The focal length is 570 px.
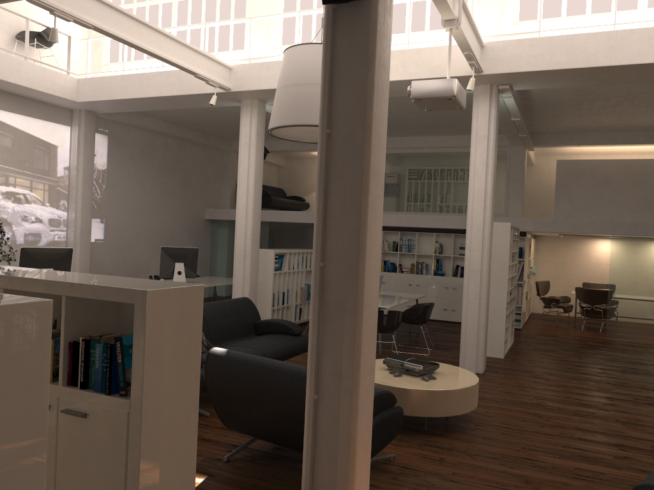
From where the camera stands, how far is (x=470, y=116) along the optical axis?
1373 centimetres

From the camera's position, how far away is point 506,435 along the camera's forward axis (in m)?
6.73

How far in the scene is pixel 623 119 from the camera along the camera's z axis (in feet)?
43.6

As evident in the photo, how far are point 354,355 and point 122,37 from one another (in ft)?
21.7

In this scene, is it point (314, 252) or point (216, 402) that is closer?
point (314, 252)

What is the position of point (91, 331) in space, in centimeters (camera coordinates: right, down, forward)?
(-151, 56, 364)

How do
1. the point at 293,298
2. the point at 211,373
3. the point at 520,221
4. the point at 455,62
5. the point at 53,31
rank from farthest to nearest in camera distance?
the point at 520,221, the point at 293,298, the point at 455,62, the point at 53,31, the point at 211,373

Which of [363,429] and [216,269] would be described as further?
[216,269]

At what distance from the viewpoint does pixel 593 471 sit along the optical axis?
5772 millimetres

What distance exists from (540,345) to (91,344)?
11.5 meters

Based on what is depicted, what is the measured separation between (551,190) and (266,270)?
11.2m

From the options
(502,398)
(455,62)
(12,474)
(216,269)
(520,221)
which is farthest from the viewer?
(216,269)

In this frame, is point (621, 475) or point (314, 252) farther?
point (621, 475)

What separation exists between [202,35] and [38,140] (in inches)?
174

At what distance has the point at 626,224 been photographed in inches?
542

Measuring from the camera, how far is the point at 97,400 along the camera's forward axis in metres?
3.33

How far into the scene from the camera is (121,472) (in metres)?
3.25

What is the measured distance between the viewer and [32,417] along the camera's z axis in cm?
254

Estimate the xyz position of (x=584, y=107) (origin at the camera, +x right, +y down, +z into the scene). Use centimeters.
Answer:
(559, -299, 1232)

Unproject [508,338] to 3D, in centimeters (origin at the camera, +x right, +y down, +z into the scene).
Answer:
(401, 207, 1256)

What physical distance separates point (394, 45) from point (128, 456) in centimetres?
833

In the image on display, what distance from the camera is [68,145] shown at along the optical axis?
1359 cm

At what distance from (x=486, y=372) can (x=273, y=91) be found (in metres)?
6.54
